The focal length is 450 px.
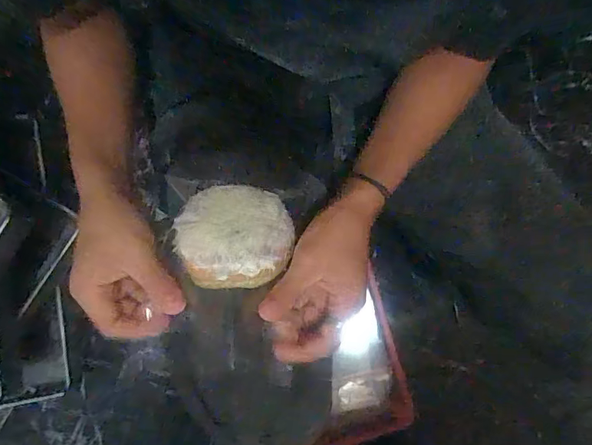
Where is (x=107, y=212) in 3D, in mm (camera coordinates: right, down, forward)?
(-145, -7, 349)

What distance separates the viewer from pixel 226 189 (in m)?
0.386

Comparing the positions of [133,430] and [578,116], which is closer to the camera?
[133,430]

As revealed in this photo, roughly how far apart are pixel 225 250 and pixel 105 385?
0.517 metres

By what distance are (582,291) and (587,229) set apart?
0.380 feet

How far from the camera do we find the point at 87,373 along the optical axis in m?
0.718

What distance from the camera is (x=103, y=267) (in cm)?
33.3

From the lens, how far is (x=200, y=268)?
340mm

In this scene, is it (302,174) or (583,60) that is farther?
(583,60)

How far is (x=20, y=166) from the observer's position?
0.615m

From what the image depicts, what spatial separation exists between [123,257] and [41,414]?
1.750 feet

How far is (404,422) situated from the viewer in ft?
2.238

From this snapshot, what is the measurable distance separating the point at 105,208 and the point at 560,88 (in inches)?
34.25

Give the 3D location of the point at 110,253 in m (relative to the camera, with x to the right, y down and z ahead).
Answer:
(-0.139, 0.023, 0.337)

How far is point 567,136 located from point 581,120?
0.043m

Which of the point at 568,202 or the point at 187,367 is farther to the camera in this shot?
the point at 568,202

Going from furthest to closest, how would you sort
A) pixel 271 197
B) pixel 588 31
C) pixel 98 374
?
pixel 588 31 → pixel 98 374 → pixel 271 197

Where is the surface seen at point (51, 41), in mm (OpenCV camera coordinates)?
(-222, -165, 411)

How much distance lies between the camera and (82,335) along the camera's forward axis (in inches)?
28.30

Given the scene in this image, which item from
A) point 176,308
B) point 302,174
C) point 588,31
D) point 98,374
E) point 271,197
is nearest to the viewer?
point 176,308

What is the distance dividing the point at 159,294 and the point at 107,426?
20.82 inches

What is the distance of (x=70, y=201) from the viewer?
0.700 m

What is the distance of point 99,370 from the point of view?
72.6cm
